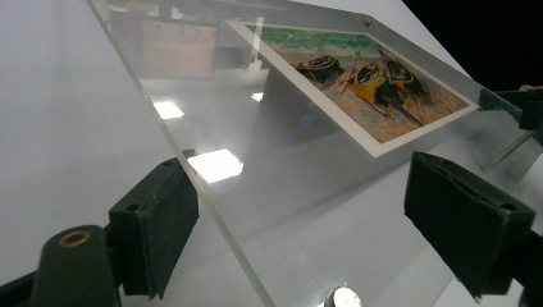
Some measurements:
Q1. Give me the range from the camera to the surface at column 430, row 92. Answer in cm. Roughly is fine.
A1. 21 cm.

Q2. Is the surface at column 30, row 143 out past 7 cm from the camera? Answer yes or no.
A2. Yes.

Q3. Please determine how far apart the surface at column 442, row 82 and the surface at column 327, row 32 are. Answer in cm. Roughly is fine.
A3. 11 cm.

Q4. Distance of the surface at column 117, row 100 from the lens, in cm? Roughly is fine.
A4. 14 cm.

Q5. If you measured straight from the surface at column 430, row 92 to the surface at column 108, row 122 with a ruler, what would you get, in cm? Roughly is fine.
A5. 22 cm.

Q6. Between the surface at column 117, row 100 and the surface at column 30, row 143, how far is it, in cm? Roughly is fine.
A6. 4 cm.

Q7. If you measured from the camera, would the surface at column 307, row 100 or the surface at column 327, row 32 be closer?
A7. The surface at column 307, row 100.

